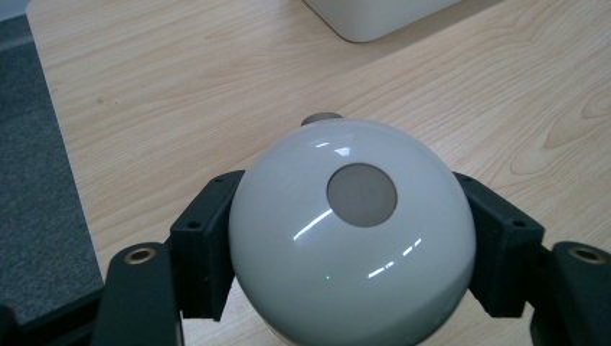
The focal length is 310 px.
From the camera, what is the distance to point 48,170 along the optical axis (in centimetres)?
97.4

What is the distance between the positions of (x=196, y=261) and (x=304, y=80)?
0.264 metres

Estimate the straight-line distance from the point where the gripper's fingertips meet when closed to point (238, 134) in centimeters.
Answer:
18.2

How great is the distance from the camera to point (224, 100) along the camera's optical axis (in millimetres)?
296

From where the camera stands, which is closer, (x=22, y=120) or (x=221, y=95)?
(x=221, y=95)

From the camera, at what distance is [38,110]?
108.0 cm

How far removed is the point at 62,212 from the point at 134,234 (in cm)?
89.8

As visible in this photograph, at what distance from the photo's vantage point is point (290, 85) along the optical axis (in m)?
0.303

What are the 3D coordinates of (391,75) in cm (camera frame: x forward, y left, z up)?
(30.8, -8.4, 9.6)

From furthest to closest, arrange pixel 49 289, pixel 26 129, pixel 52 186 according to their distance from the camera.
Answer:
pixel 26 129
pixel 52 186
pixel 49 289

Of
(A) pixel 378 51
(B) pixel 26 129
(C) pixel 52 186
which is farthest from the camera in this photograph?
(B) pixel 26 129

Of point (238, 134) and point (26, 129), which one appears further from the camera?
point (26, 129)

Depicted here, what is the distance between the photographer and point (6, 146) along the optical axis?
1017mm

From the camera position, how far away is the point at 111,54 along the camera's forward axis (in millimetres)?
329

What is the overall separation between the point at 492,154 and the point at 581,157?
7.4 cm

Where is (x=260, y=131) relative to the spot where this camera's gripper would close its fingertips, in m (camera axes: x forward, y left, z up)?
(0.165, 0.050, 0.044)

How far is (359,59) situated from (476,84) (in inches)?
4.54

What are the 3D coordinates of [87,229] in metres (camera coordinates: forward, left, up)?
(0.889, 0.627, -0.163)

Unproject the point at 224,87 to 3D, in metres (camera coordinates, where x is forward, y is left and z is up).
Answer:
(0.304, 0.080, 0.084)

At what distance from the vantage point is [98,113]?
292mm

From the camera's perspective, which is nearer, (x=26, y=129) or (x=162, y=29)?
(x=162, y=29)

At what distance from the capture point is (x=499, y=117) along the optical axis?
0.926ft

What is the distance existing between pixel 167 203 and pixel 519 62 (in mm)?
359

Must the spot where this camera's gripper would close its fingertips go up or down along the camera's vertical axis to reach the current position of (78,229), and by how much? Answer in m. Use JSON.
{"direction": "down", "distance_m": 0.156}

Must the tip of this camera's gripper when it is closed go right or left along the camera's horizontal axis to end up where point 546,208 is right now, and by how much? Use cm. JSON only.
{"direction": "right", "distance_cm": 17.8}

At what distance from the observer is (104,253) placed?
0.230 metres
